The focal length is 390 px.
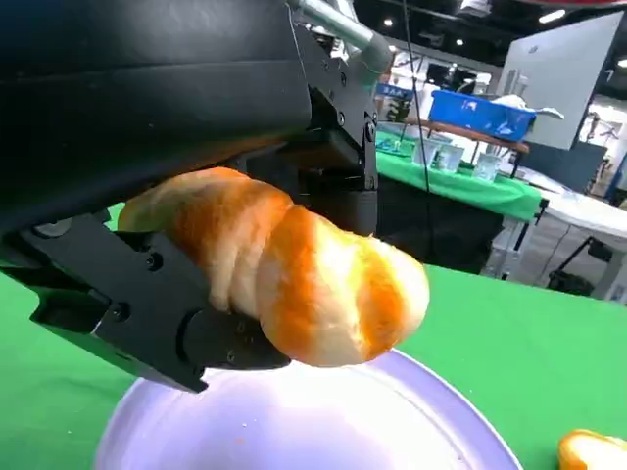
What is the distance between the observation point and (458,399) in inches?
8.82

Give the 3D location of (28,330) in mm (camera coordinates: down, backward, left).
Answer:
(57, -231, 175)

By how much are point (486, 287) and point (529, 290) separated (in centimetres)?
7.1

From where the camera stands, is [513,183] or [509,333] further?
[513,183]

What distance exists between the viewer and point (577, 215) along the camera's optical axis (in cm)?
91.6

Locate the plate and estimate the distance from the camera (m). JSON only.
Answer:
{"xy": [295, 431], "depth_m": 0.200}

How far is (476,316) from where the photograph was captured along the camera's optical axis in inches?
15.19

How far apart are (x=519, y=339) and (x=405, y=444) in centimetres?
21.0

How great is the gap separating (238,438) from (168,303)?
0.135 m

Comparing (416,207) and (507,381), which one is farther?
(416,207)

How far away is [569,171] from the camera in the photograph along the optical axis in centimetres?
152.6

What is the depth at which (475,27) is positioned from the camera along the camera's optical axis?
12.128ft

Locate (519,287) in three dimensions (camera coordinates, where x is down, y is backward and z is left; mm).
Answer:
(66, -498, -261)

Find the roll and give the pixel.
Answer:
(295, 269)

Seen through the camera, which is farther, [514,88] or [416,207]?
[514,88]

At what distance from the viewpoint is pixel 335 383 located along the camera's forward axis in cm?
23.7

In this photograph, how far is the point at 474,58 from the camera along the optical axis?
378.2 cm

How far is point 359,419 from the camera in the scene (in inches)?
8.51

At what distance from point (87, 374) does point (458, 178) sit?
78.5cm
